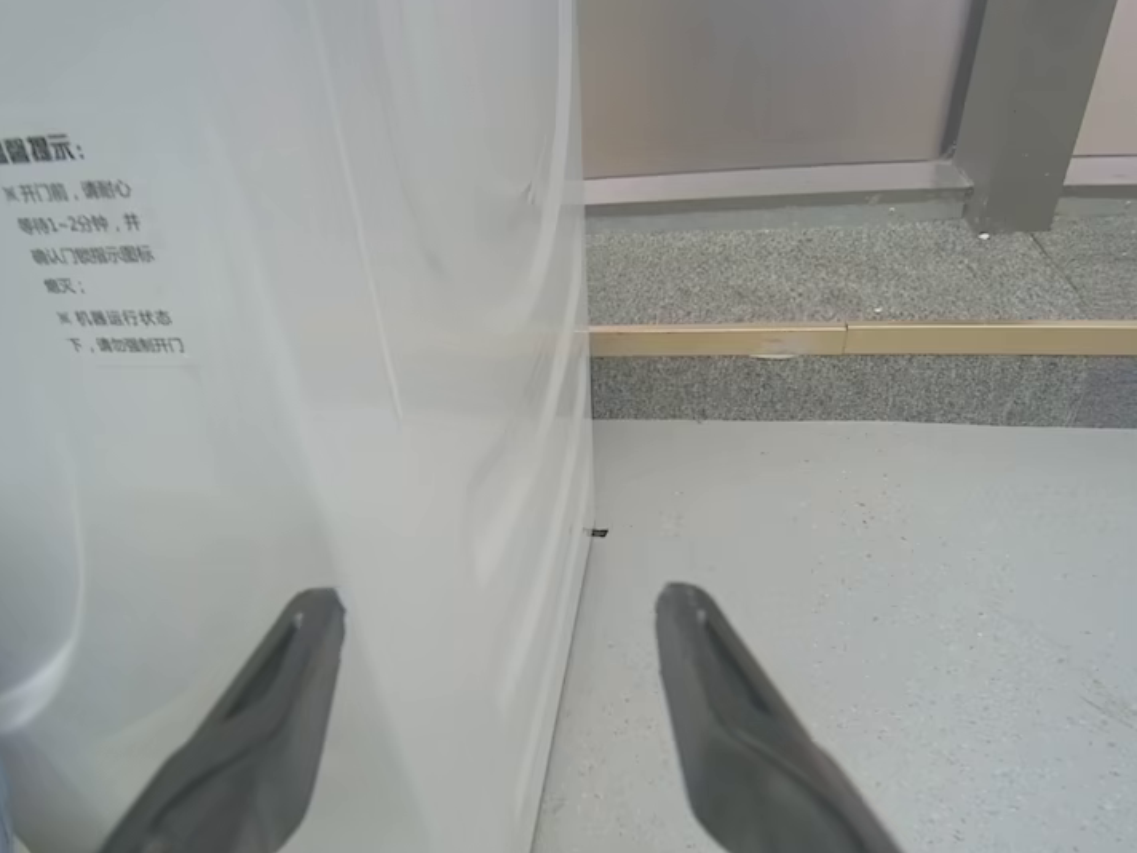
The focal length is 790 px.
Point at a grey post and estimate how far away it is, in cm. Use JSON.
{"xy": [1026, 67], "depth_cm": 84.1}
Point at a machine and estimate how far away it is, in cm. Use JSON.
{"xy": [313, 325], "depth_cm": 18.9}
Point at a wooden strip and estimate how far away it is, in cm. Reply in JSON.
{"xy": [1049, 344], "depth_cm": 78.1}
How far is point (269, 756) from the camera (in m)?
0.081
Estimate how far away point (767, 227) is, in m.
1.021
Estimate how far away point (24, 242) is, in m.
0.170
